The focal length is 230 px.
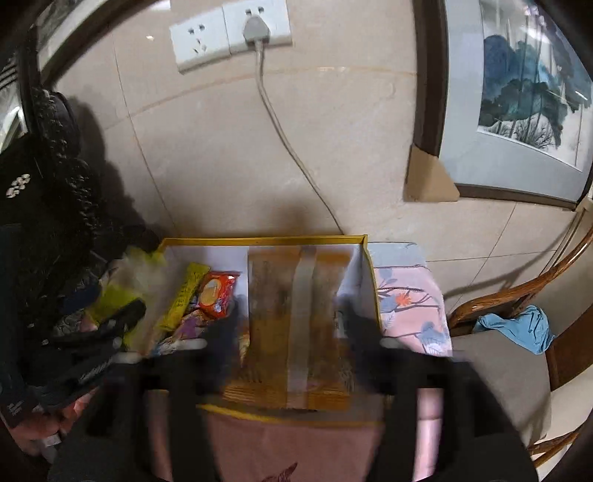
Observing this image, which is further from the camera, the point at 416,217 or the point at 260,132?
the point at 416,217

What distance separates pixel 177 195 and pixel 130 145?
5.82 inches

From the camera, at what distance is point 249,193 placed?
387mm

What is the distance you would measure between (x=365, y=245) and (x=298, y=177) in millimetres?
159

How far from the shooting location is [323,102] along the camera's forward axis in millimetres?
268

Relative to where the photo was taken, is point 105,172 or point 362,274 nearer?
point 362,274

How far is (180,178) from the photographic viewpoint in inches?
14.70

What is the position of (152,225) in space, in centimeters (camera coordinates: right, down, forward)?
(-33.5, -4.2, 46.6)

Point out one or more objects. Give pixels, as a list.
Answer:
- wooden chair (519, 297)
- orange snack bag (296, 314)

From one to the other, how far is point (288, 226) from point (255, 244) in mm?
129

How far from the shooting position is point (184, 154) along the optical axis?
0.338 m

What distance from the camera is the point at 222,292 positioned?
1.064ft

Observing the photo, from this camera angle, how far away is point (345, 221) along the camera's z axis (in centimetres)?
41.5

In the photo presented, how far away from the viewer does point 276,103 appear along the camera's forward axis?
0.899ft

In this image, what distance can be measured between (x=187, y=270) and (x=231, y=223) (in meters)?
0.132

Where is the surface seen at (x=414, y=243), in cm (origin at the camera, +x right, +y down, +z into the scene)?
(25.2, 0.0, 42.8)

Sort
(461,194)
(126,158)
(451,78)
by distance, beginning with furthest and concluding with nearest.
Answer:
(126,158) > (461,194) > (451,78)

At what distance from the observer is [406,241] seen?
43.4cm
